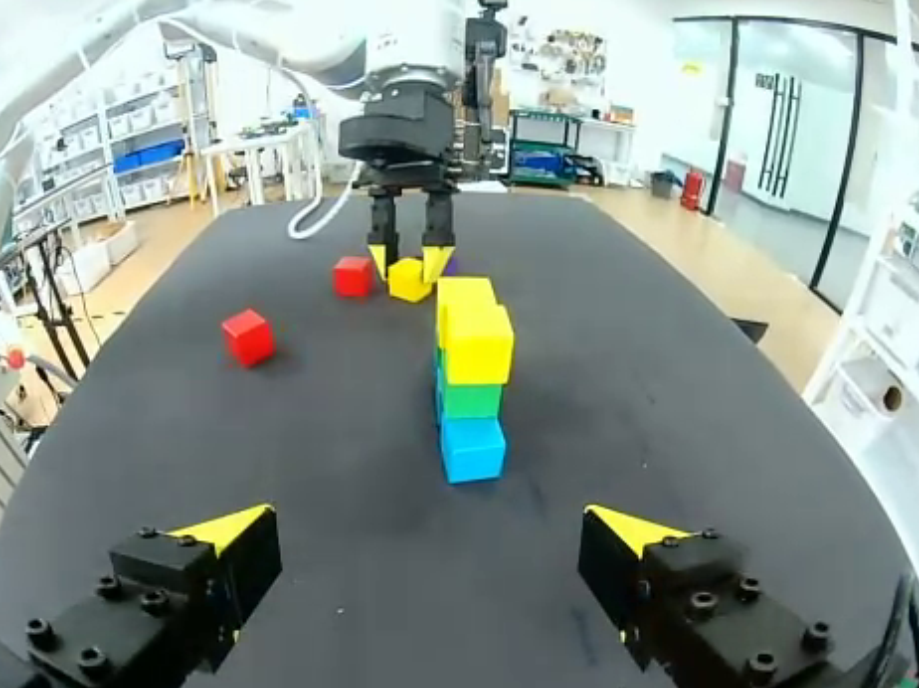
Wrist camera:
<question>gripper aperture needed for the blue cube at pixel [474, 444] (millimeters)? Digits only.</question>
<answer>34</answer>
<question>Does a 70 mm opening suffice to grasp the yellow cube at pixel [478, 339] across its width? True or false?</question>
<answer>True</answer>
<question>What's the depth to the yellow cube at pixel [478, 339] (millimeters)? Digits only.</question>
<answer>194</answer>
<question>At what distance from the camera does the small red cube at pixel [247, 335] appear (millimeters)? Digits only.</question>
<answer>301</answer>
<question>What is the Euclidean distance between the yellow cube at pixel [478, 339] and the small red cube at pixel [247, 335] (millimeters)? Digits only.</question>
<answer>199</answer>
